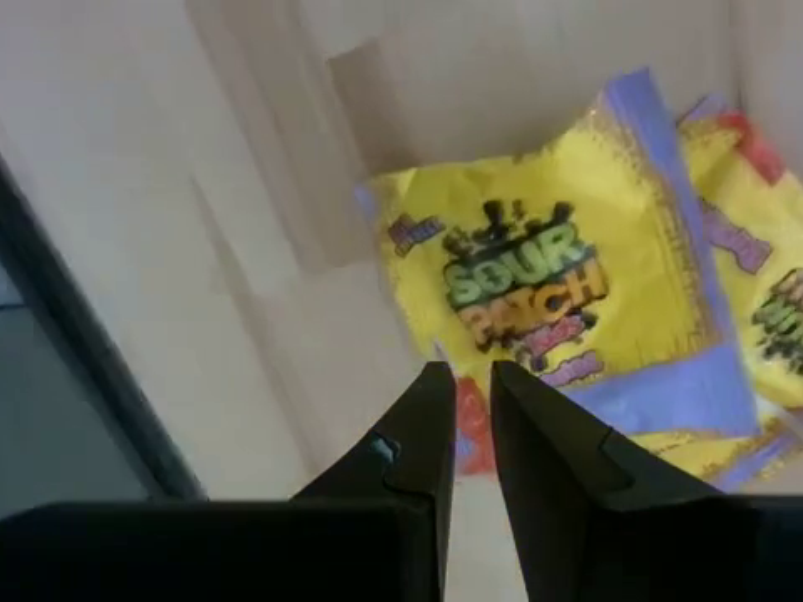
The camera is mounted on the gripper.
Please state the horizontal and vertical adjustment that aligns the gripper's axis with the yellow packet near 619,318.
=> 1.2 inches right, 0.3 inches up
